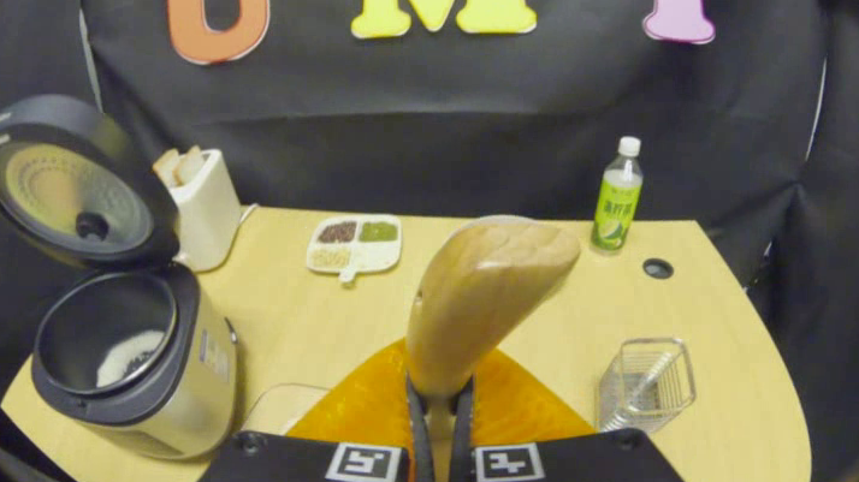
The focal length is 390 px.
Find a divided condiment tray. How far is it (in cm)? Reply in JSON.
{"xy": [355, 243], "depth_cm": 65.9}
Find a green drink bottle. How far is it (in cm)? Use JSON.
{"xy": [615, 196], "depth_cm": 55.0}
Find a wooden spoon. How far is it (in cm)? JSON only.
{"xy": [489, 296], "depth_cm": 7.8}
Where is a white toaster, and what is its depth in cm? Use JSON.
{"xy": [206, 208], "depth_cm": 58.8}
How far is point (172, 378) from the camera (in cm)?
23.6
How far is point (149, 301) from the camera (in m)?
0.36
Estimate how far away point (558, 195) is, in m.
0.82
